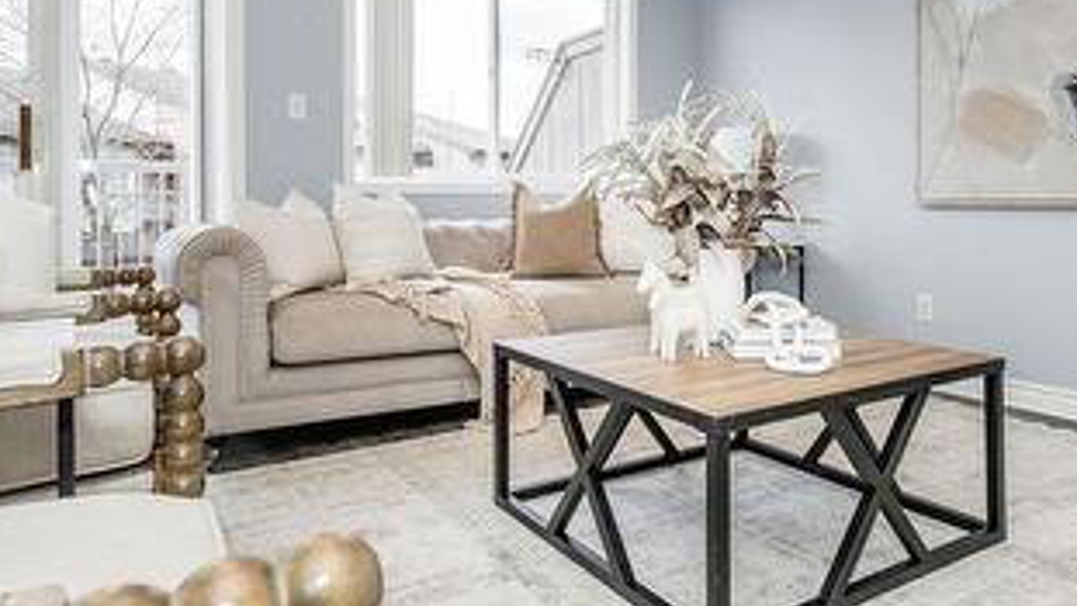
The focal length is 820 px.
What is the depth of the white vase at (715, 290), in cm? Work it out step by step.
Endpoints: (716, 245), (716, 343)
True size ≈ 25.8 cm
Apparent size = 343 - 245 = 98 px
Distance = focal length · true size / apparent size = 820 · 25.8 / 98 = 215.9 cm
